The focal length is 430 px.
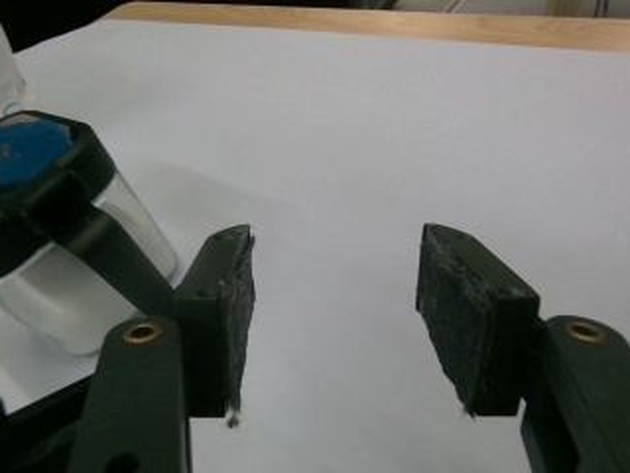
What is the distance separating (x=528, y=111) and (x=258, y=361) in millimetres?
211

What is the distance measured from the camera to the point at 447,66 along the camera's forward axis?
307mm

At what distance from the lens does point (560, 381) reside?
0.062 metres

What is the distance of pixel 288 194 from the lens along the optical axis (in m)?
0.251

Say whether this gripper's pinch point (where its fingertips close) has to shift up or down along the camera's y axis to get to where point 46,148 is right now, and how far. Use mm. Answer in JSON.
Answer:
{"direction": "up", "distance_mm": 41}

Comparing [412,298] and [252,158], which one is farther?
[252,158]

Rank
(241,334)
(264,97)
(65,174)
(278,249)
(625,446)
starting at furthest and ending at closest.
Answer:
(264,97) → (278,249) → (65,174) → (241,334) → (625,446)

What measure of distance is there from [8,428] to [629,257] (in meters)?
0.215

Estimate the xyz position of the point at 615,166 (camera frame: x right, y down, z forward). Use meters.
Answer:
(0.149, -0.035, 0.216)

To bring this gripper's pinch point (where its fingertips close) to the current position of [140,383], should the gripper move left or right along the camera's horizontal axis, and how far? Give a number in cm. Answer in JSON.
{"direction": "left", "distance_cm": 2.9}

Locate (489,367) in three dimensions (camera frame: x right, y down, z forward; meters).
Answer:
(0.029, 0.022, 0.073)

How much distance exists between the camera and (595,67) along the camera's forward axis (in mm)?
272

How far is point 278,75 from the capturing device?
1.138 ft

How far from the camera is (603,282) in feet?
0.582

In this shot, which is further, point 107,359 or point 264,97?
point 264,97

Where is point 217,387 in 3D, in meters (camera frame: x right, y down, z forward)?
(-0.017, 0.026, 0.073)

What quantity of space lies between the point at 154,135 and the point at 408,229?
0.709 feet

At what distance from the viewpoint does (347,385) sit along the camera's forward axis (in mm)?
170

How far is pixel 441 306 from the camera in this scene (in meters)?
0.089

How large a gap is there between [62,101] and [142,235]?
0.292 meters

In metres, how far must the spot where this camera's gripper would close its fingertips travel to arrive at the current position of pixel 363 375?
0.078

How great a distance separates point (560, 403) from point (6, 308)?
0.633 ft

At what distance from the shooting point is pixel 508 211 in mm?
211

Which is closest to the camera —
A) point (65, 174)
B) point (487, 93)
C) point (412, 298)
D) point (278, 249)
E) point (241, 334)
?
point (241, 334)

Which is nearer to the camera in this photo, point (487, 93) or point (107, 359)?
point (107, 359)

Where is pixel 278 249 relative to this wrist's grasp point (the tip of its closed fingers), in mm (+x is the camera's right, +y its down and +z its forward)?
(-25, 0, 112)

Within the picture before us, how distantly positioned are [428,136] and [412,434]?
172 millimetres
